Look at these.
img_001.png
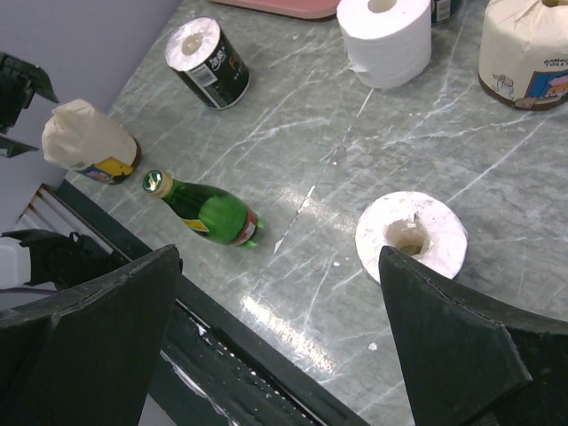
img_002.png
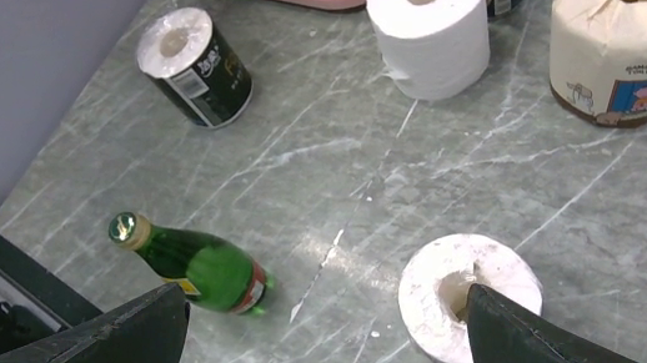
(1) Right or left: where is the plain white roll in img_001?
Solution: Right
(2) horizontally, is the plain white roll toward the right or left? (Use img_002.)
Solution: Right
